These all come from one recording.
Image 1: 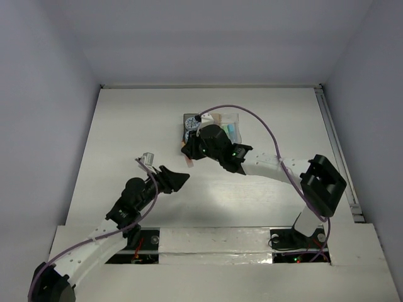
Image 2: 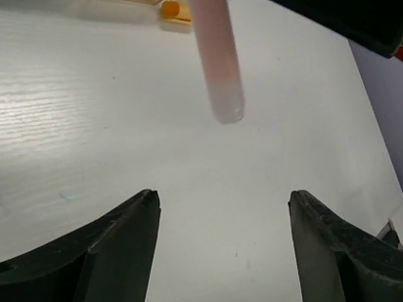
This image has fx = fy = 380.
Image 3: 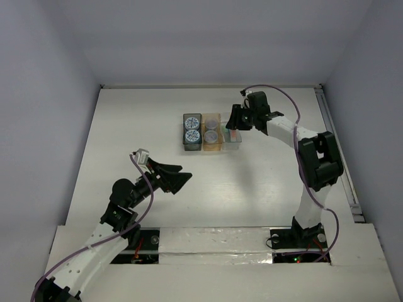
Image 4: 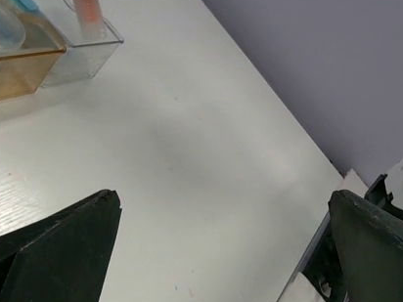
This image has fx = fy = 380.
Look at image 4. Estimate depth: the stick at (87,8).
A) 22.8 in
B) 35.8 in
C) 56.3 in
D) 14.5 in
D
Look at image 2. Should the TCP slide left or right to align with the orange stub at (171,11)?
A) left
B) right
A
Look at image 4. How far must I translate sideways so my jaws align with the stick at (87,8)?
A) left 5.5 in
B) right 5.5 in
A
